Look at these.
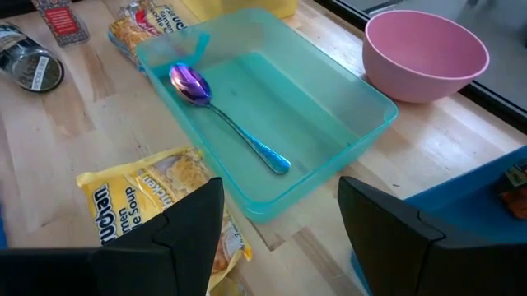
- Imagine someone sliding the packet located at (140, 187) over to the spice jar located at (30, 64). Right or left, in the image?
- left
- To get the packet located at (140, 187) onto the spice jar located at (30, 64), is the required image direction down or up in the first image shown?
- up
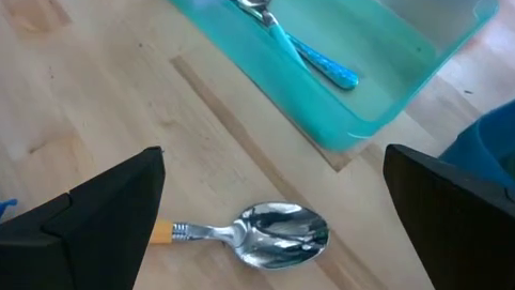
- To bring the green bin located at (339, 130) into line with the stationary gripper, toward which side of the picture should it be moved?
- left
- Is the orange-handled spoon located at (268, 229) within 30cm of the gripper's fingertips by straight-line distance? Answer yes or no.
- yes
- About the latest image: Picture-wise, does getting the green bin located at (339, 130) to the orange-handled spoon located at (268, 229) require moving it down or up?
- down
